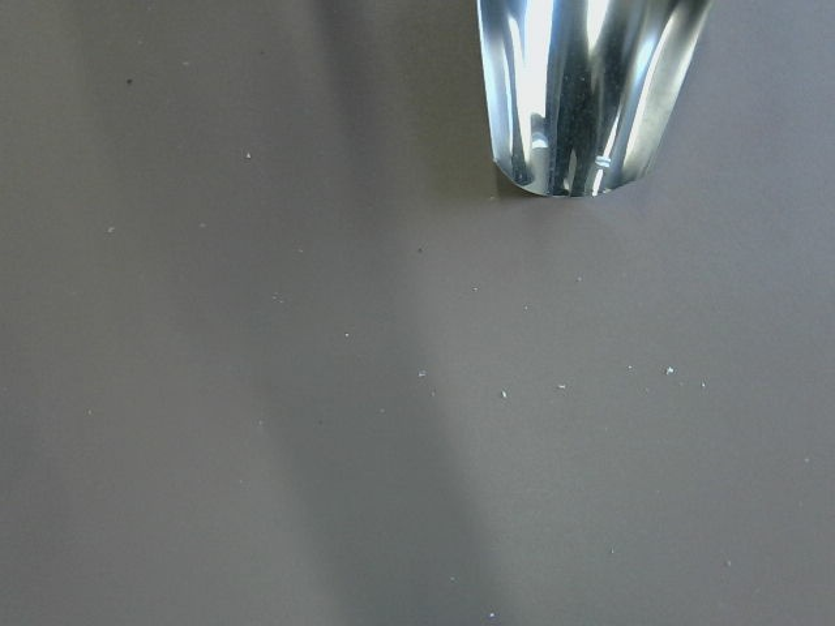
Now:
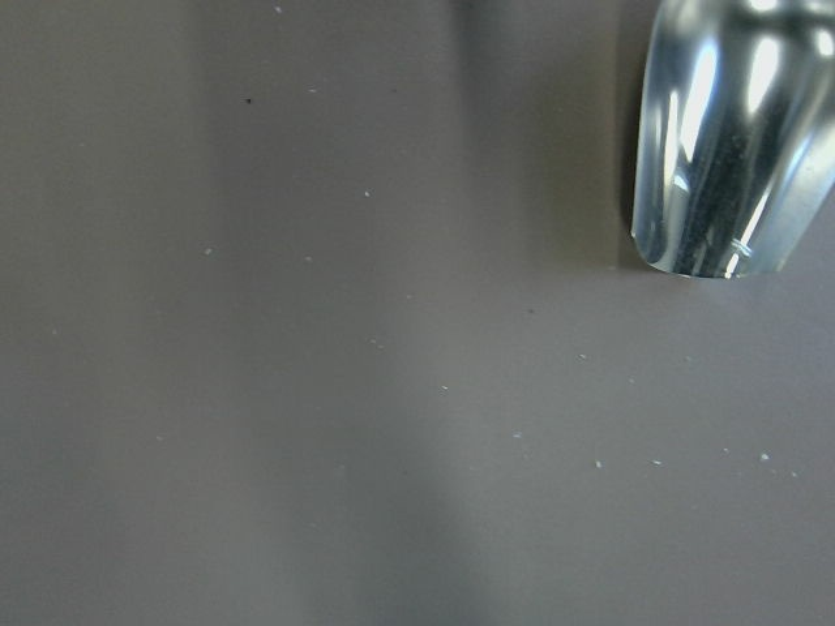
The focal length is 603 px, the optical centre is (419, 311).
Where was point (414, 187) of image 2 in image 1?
[291, 142]
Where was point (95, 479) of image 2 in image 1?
[40, 457]
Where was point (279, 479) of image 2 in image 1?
[205, 440]
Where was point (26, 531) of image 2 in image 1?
out of view
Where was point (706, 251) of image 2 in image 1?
[574, 167]
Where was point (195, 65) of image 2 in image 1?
[76, 55]
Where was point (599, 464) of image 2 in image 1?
[505, 394]
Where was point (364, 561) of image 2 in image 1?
[295, 512]
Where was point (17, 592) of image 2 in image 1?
out of view
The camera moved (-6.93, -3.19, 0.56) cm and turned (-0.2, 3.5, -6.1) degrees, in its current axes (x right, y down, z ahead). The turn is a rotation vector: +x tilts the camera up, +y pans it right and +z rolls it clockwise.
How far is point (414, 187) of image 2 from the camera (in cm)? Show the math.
In image 1: (291, 142)
Lens distortion: small
With the camera's turn undone = (291, 142) rotated by (0.2, -3.5, 6.1) degrees = (271, 123)
Parallax in x = 271 - 414 = -143 px
Pixels from centre = 271 - 419 = -148 px
Depth = (focal length × move right - pixels from centre × move ahead) / parallax = (603 × (-6.93) - (-148) × 0.56) / (-143) = (-4178.79 - (-82.88)) / (-143) = -4095.91 / (-143) = 28.6 cm
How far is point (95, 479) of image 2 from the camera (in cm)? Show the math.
In image 1: (40, 457)
Lens distortion: small
With the camera's turn undone = (40, 457) rotated by (0.2, -3.5, 6.1) degrees = (-27, 416)
Parallax in x = -27 - 95 = -122 px
Pixels from centre = -27 - 419 = -446 px
Depth = (focal length × move right - pixels from centre × move ahead) / parallax = (603 × (-6.93) - (-446) × 0.56) / (-122) = (-4178.79 - (-249.76)) / (-122) = -3929.03 / (-122) = 32.2 cm
